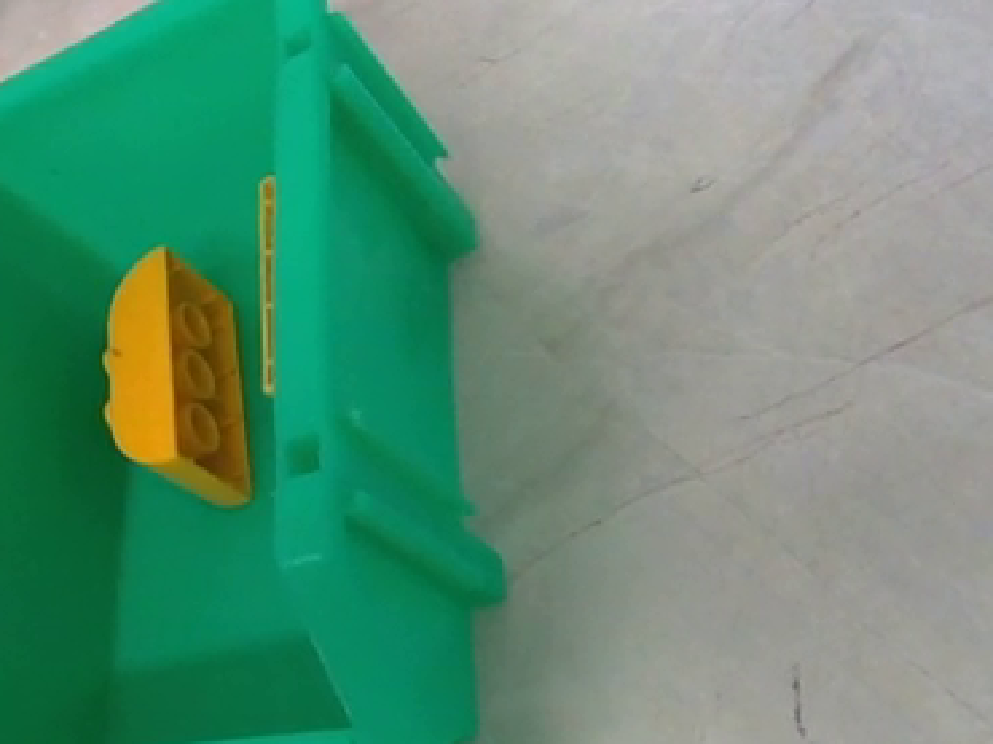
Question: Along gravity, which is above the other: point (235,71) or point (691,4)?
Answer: point (235,71)

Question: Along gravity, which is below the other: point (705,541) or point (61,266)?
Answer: point (705,541)

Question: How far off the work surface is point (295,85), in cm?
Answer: 7.8

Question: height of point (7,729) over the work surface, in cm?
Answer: 3.7

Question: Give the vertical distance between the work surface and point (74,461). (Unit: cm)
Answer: 2.6

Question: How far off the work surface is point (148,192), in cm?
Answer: 3.9

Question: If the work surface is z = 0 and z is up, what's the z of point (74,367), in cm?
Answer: 2.9

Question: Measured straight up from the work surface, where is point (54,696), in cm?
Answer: 2.4

